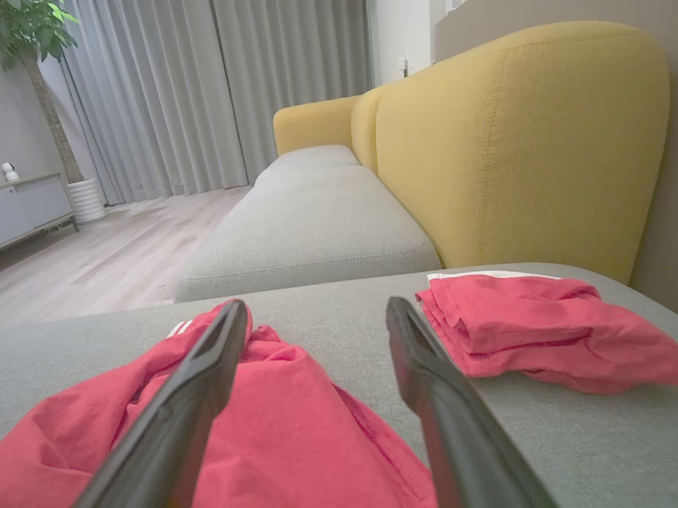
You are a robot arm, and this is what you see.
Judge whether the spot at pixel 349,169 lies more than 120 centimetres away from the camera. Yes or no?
yes
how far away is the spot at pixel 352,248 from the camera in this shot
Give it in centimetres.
70.5 centimetres
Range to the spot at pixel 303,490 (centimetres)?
18.5 centimetres
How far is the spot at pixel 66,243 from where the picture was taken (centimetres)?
247.1 centimetres
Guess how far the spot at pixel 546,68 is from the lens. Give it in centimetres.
53.2 centimetres
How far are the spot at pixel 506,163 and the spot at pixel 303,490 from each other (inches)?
21.6 inches
